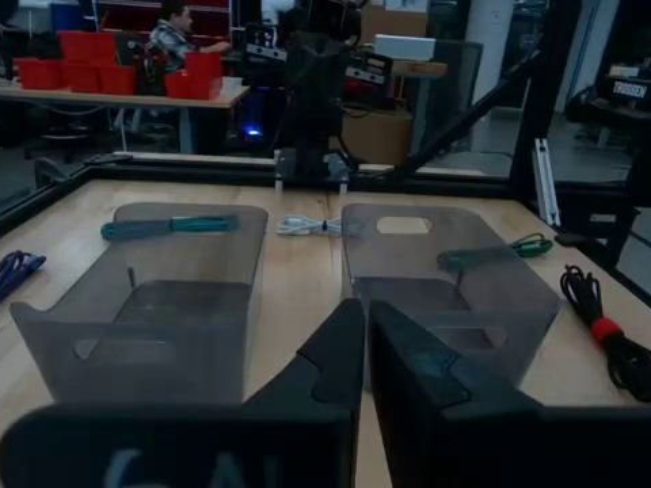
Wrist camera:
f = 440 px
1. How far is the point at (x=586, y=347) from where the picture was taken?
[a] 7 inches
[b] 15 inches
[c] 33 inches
[b] 15 inches
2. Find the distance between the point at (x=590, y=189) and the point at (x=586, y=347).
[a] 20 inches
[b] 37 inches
[a] 20 inches
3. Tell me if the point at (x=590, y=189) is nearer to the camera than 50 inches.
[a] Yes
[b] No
[a] Yes
